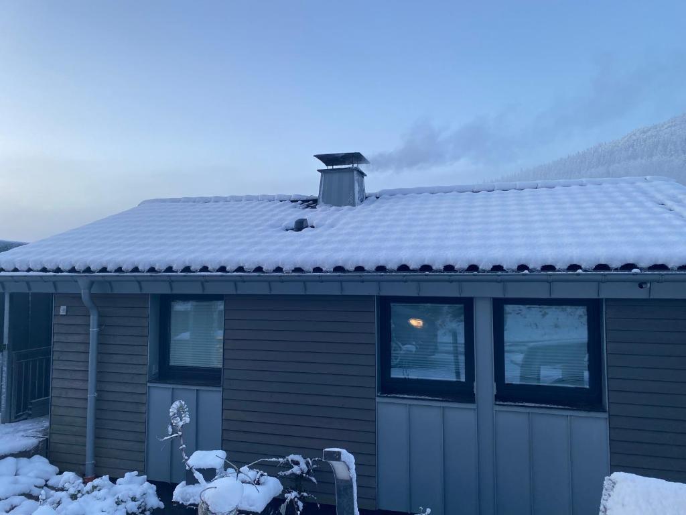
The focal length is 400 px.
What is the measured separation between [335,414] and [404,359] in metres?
1.12

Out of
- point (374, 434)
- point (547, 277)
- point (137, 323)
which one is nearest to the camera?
point (547, 277)

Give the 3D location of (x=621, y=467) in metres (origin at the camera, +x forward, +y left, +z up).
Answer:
(4.28, -2.98, -2.25)

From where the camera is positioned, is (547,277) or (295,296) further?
(295,296)

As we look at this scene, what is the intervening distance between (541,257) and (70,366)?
21.9ft

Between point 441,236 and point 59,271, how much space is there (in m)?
5.17

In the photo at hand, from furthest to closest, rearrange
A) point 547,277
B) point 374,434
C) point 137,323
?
point 137,323, point 374,434, point 547,277

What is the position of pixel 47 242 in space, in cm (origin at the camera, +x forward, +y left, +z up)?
(655, 485, 25)

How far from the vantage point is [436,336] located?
16.7 ft

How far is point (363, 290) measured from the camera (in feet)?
16.0

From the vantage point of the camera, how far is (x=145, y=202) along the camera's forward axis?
30.2 feet

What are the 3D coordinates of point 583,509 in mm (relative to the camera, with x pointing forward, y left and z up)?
(4332, -2613, -2736)

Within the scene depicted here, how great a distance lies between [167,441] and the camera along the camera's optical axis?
5.62 m

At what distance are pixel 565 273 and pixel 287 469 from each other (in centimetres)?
413

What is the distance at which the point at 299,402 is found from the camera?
5.23 metres

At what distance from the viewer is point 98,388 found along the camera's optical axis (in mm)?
5938

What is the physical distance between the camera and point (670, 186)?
6.37 metres

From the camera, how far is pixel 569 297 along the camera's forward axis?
4.30m

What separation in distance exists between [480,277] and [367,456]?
8.62 ft

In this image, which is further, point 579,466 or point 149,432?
point 149,432

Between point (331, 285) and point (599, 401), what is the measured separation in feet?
11.0

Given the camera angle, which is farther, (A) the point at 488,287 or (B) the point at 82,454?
(B) the point at 82,454

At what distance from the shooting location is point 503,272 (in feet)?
13.3
